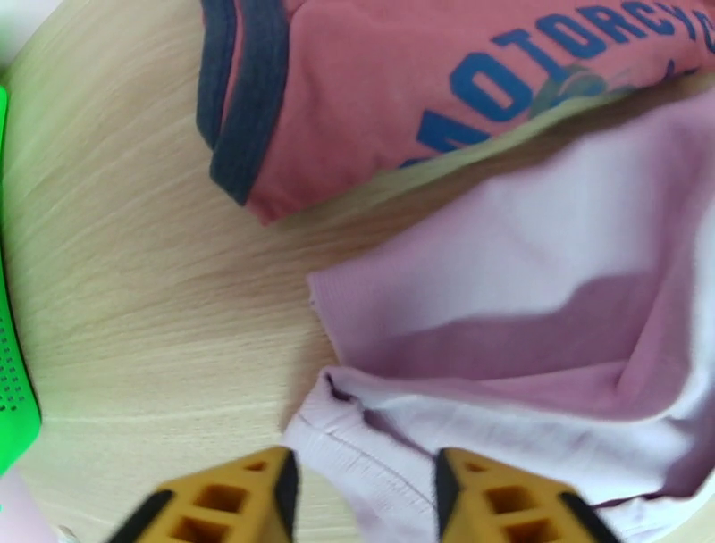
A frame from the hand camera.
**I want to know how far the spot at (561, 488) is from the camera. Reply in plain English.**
2.4 inches.

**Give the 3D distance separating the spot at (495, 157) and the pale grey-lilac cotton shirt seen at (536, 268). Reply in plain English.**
Straight line: 1.7 inches.

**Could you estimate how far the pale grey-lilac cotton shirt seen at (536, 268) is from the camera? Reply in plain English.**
Somewhere near 4.6 inches.

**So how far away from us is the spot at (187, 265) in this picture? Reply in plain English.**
Maybe 5.9 inches.

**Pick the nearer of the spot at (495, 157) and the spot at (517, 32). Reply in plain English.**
The spot at (517, 32) is closer to the camera.

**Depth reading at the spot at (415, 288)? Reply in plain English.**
4.8 inches from the camera.

